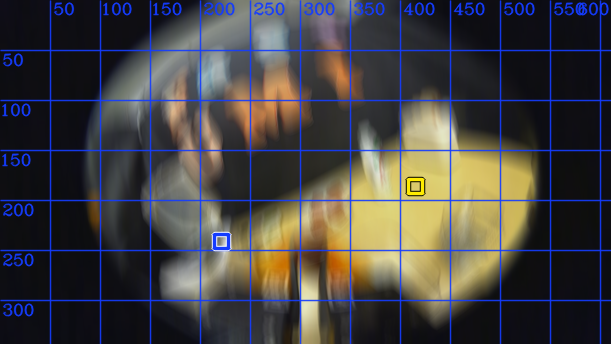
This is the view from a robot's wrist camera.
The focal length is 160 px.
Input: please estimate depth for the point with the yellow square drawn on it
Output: I'd estimate 36.7 cm.
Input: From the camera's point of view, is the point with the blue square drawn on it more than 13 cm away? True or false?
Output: True
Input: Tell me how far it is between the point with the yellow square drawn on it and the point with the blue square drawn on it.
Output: I get 57.8 cm.
